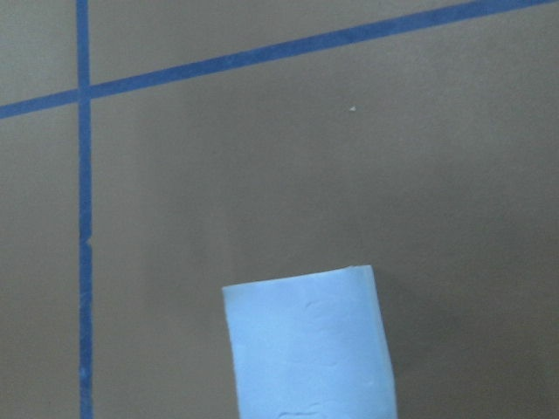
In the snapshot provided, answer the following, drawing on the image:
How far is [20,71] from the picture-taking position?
0.974 feet

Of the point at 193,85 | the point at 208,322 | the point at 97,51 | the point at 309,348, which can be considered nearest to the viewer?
the point at 309,348

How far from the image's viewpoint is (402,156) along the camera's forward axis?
0.712 ft

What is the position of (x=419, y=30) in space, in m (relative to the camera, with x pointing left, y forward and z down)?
(-0.077, 0.223, -0.098)

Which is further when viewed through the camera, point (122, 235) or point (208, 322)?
point (122, 235)

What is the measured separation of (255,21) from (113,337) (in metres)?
0.216

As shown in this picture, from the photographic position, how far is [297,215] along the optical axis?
0.229 metres

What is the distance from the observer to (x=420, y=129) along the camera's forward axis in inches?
8.51

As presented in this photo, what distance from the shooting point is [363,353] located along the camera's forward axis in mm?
156

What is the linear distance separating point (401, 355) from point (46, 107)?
0.283 metres

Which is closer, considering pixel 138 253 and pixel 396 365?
pixel 396 365

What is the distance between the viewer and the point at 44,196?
0.277 m

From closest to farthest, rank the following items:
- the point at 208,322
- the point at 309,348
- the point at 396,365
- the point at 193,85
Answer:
the point at 309,348 → the point at 396,365 → the point at 208,322 → the point at 193,85

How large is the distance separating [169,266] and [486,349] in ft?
0.583

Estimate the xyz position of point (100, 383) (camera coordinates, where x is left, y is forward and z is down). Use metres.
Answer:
(0.111, 0.249, 0.109)

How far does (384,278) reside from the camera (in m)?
0.212

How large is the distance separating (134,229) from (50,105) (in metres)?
0.116

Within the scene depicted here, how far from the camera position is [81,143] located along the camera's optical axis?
274 mm

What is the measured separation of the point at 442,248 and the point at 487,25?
0.121m

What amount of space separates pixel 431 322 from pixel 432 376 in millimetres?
26

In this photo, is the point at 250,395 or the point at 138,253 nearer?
the point at 250,395

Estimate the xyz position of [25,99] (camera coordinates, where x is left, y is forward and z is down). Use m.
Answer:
(0.185, 0.292, -0.079)

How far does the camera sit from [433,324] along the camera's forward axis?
0.203 metres
